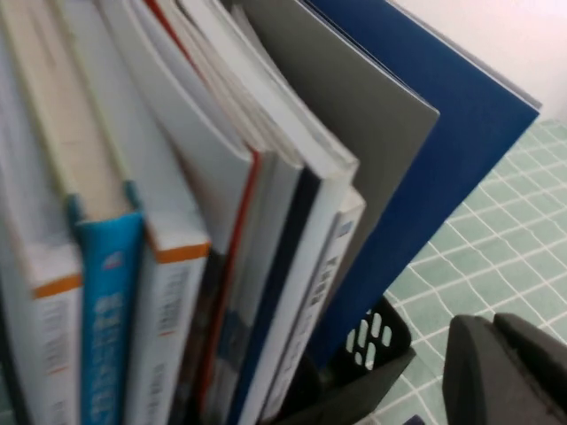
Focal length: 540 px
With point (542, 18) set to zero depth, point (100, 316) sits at -22 inches.
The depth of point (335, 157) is 9 inches.
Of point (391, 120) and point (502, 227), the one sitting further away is point (502, 227).
